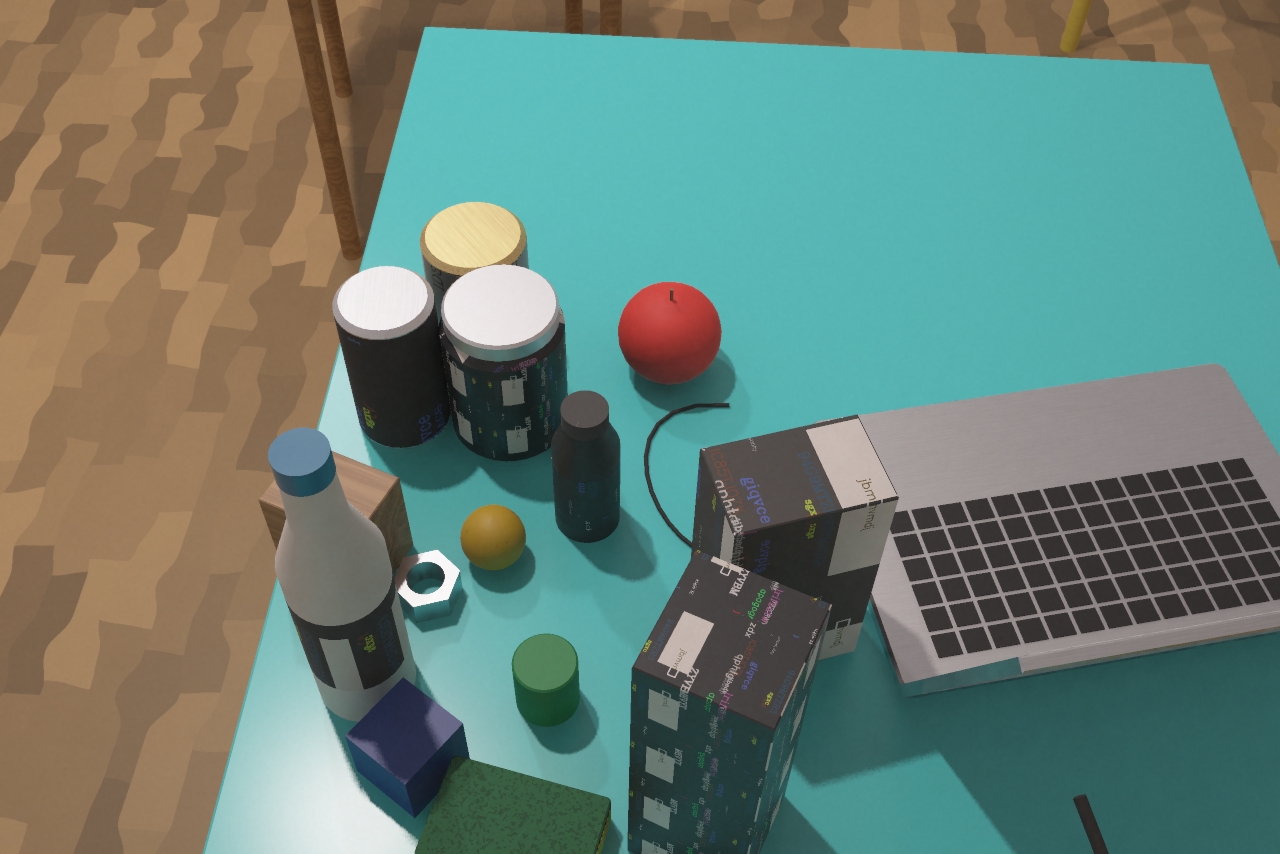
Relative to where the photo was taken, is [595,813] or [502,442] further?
[502,442]

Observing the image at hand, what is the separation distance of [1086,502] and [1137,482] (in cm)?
4.3

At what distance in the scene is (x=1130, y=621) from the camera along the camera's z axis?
0.845 metres

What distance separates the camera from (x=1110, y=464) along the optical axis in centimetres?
92.5

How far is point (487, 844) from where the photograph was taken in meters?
0.733

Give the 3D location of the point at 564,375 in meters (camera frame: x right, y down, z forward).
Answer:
(-0.052, -0.035, 0.904)

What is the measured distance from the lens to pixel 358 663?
2.470ft

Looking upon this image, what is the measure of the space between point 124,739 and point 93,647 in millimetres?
129

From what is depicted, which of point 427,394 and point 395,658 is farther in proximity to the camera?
point 427,394

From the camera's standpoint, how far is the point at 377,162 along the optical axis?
2050 millimetres

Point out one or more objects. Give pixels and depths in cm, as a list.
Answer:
- nut (428, 570): 86.4 cm
- box (719, 710): 58.2 cm

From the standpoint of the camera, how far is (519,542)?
856 mm

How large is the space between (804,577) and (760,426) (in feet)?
0.734

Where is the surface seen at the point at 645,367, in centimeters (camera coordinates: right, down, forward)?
(0.4, -4.2, 94.5)

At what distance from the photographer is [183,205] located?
6.501 ft

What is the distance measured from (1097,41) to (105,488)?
5.730 feet

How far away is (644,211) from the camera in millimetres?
1098

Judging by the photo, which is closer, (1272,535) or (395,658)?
(395,658)
